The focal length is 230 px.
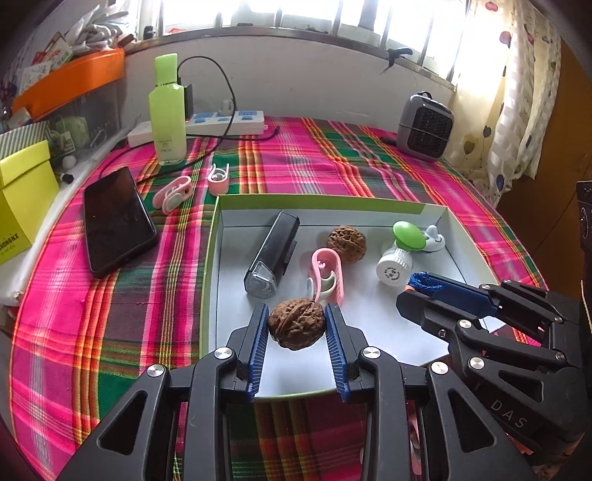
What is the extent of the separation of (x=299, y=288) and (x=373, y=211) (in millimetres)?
105

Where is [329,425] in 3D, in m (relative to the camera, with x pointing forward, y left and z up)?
(0.107, -0.020, -0.104)

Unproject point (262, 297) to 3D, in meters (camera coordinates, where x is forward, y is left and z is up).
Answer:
(0.155, 0.023, -0.032)

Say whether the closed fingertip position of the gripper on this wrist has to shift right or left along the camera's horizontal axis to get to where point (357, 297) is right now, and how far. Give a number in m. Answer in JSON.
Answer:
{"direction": "right", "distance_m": 0.048}

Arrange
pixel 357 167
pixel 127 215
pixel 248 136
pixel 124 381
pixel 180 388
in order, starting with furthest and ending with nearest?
pixel 248 136, pixel 357 167, pixel 127 215, pixel 124 381, pixel 180 388

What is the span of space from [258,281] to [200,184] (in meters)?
0.16

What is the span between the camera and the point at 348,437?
3.98 inches

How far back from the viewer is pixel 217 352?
7.7cm

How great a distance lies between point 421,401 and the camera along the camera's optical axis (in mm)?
60

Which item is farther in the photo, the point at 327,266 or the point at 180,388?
the point at 327,266

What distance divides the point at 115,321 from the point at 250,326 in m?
0.12

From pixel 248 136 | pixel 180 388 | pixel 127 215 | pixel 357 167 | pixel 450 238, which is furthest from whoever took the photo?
pixel 248 136

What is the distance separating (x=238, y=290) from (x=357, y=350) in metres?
0.10

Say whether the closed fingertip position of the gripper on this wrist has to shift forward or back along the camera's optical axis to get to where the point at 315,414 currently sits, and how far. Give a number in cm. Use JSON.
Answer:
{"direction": "back", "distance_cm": 2.0}

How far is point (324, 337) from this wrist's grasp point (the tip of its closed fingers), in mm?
32

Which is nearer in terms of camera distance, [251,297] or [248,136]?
[251,297]

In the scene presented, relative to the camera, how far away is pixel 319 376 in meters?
0.13

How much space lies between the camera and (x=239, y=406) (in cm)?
10.9

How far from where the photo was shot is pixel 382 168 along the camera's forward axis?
32.5 centimetres

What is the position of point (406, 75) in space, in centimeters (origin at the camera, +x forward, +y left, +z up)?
(44.1, -31.3, 49.7)

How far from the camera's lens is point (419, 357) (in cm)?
13.7

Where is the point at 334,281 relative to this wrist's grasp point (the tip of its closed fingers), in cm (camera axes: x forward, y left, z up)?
(2.7, -2.7, 1.3)

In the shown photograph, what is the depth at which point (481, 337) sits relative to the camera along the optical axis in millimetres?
74

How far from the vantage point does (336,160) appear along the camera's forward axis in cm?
31.6

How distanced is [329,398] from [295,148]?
321 mm

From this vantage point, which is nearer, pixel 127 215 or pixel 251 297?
pixel 251 297

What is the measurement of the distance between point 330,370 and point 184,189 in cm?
21.3
